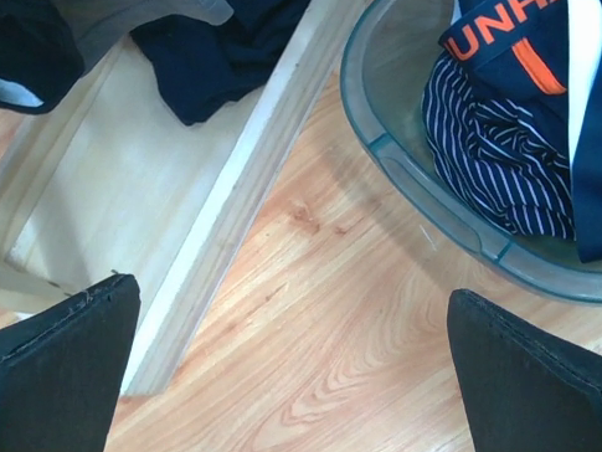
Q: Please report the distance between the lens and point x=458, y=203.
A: 304 mm
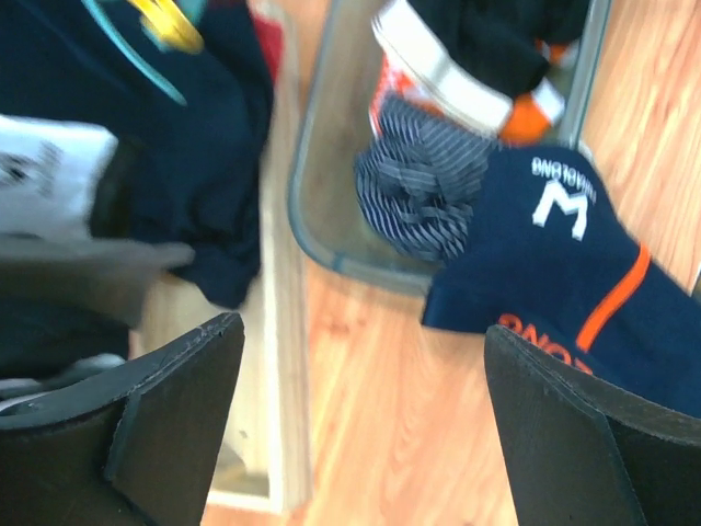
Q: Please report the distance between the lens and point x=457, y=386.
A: 427 mm
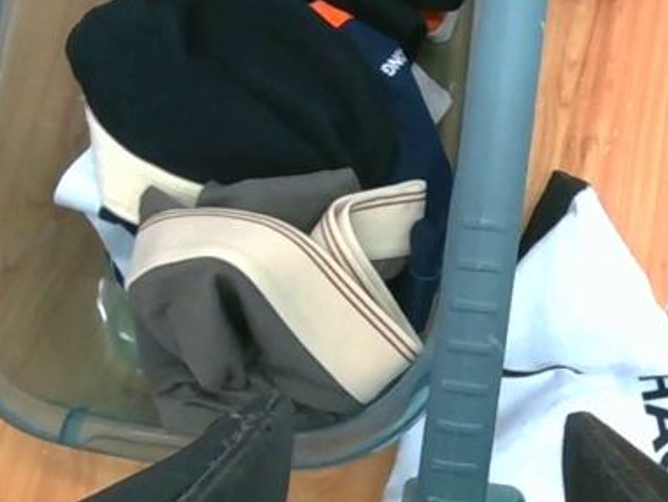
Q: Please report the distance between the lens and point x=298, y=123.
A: 352 mm
